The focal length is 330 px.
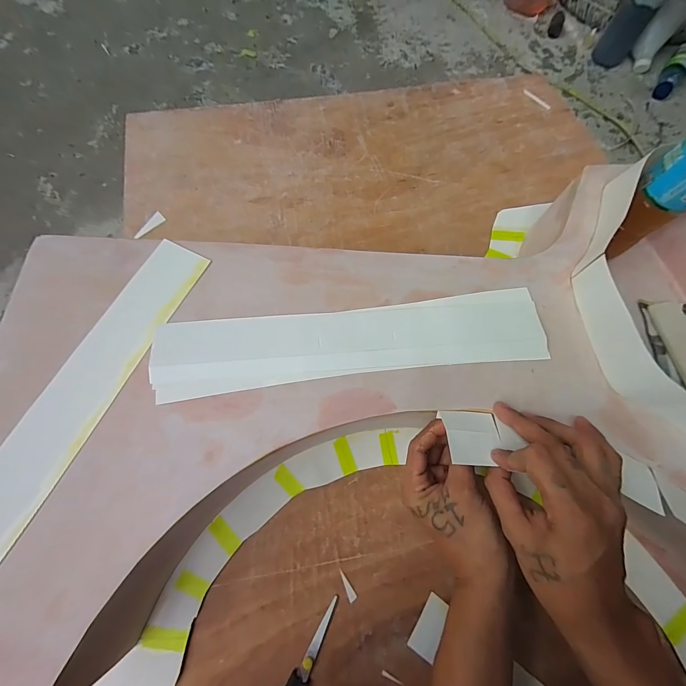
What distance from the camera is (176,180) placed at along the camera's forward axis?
526mm

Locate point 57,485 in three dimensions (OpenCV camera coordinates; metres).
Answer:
(-0.228, 0.114, 0.261)

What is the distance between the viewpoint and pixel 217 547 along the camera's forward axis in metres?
0.366

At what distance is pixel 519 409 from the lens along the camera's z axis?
0.294 m

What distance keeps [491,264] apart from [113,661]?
0.518m

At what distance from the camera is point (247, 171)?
0.541 meters

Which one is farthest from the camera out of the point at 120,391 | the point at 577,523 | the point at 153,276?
the point at 153,276

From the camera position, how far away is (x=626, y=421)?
0.297m

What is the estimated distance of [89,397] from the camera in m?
0.340

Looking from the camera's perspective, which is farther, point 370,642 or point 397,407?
point 370,642

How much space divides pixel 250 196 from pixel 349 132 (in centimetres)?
20.9

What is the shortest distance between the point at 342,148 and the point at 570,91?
879 millimetres

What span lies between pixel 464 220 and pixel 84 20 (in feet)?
4.301

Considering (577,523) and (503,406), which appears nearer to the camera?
(577,523)

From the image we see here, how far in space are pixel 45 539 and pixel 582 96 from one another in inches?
57.46

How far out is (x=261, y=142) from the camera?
55.4 cm

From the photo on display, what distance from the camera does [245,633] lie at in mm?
348

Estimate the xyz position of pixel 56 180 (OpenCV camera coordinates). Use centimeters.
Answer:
(-70.5, -40.0, 80.8)

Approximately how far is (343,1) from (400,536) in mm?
1488

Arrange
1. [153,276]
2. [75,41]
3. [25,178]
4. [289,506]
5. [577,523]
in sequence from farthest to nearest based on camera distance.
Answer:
1. [75,41]
2. [25,178]
3. [289,506]
4. [153,276]
5. [577,523]

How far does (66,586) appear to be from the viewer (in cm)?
24.3

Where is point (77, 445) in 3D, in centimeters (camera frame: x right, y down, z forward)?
(-21.7, 8.4, 26.9)

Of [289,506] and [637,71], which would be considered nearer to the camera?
[289,506]
